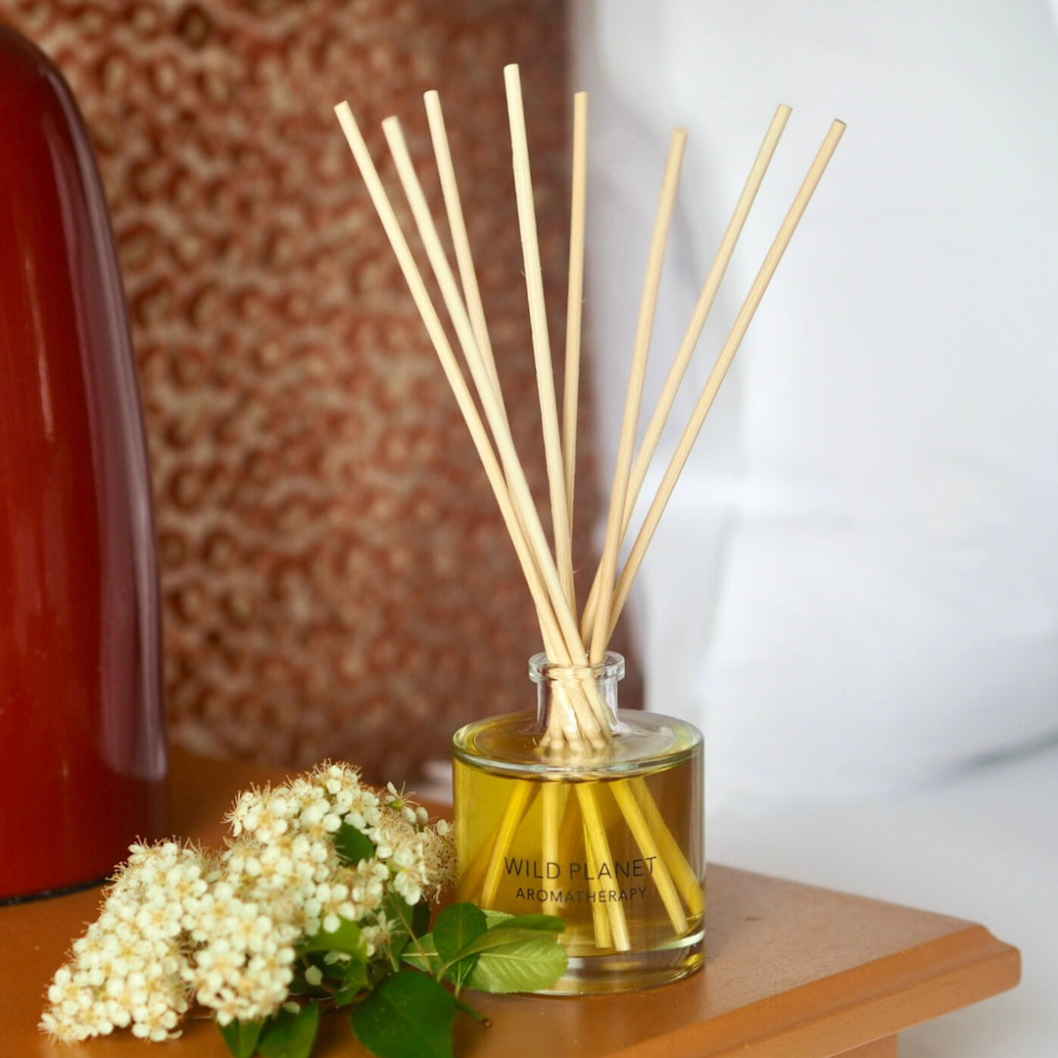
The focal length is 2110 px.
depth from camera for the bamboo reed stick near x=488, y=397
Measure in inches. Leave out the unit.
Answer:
22.9
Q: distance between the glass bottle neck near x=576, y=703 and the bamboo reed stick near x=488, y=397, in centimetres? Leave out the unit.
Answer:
9.0
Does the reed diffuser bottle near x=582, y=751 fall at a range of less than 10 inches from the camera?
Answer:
no
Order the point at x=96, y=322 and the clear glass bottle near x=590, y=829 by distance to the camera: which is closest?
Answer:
clear glass bottle near x=590, y=829
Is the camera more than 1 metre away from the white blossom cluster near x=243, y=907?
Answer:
no
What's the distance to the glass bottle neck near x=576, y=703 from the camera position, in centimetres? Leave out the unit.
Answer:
59.3
